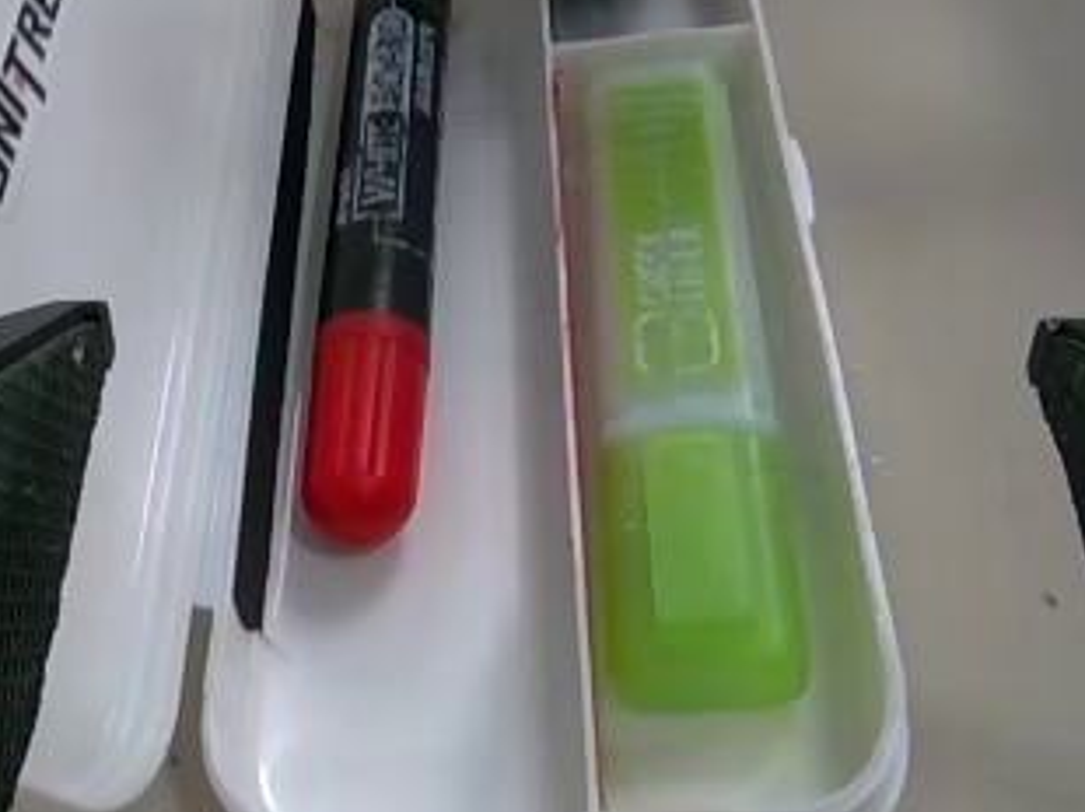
Query: Were the light green marker at pixel (701,603) and the red marker at pixel (376,320) swapped, would the camera then see the light green marker at pixel (701,603) to the left or right of the red marker at pixel (376,320)?
A: left
B: right
Result: A
Query: Looking through the camera, which side of the light green marker at pixel (701,603) does the red marker at pixel (376,320) sit on, left or right?
A: right
B: left
Result: B
